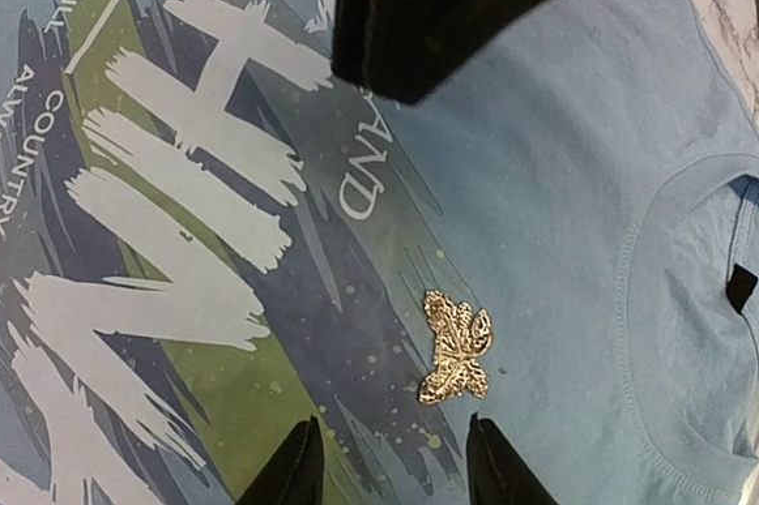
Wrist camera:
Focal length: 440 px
To tow the fabric @ (213, 230) further from the centre of the photo, which side of it should the rope be tied to, left or right? Format: JSON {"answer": "left"}
After exchanging the two side halves of this picture, would the left half contain the part of the fabric @ (213, 230)? Format: JSON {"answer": "no"}
